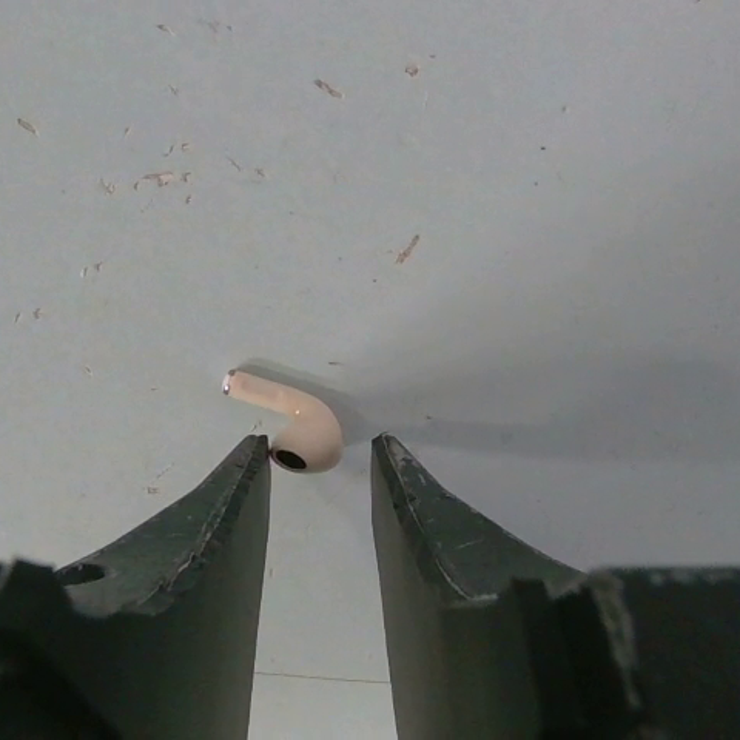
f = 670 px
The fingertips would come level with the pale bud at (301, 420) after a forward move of 9 mm.
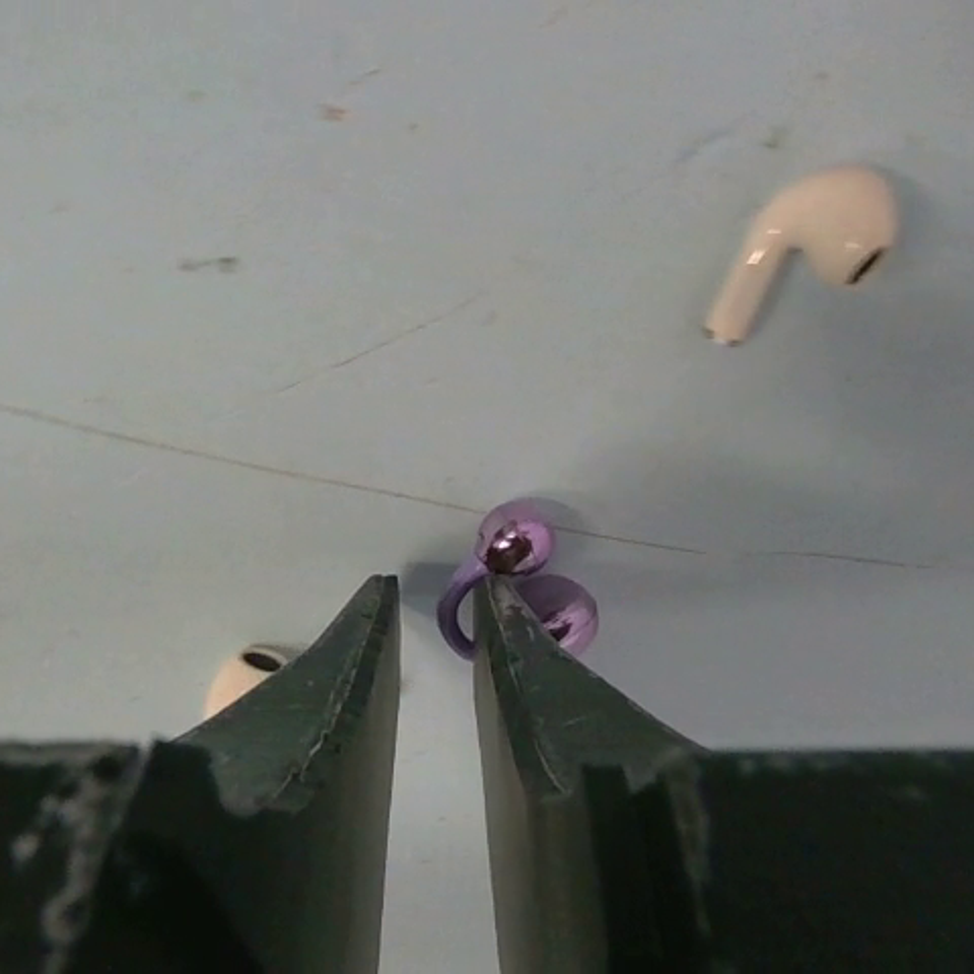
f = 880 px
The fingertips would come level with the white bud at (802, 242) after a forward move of 27 mm.
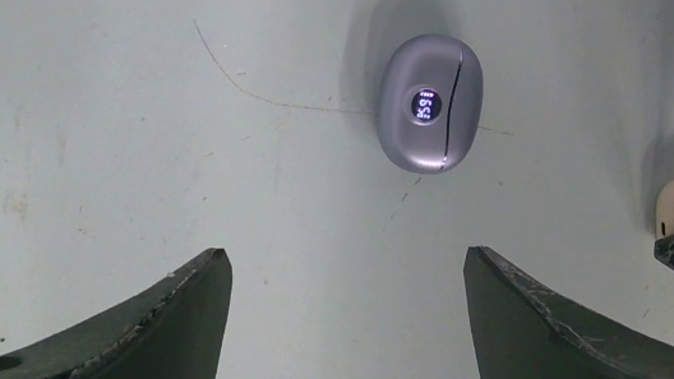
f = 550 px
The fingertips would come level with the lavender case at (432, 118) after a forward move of 101 mm.
